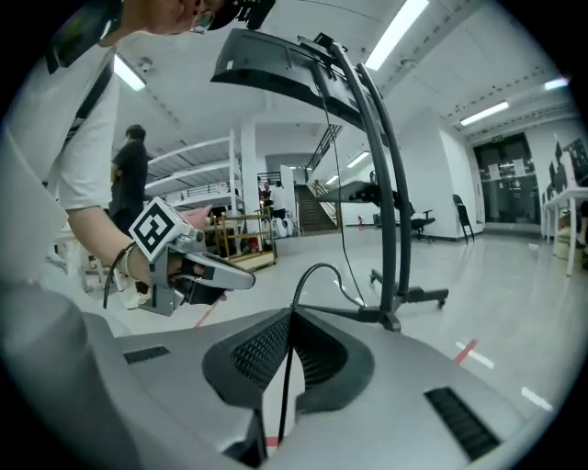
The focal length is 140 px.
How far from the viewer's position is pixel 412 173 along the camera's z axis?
8.170 ft

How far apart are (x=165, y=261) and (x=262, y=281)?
1.211 m

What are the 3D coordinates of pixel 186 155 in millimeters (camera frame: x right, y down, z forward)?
(-1737, -1382, 1700)

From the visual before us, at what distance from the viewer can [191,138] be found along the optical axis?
2184 millimetres

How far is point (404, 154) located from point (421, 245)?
2.369 m

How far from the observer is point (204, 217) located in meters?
1.443

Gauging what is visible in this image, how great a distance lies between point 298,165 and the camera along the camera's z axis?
750.9cm

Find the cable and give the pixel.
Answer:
[321,264]

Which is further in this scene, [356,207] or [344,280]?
[356,207]

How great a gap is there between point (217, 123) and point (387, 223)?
3.349 meters

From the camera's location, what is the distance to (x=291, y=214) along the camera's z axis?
421.8 cm

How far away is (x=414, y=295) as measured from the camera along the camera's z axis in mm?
530

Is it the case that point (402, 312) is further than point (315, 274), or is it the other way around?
point (315, 274)

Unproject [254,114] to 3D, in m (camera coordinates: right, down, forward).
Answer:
(-0.760, -2.390, 2.022)

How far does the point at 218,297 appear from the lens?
206 mm

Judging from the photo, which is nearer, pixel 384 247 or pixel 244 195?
pixel 384 247

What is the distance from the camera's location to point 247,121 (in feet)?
6.640

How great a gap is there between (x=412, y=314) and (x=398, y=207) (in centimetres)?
56.4
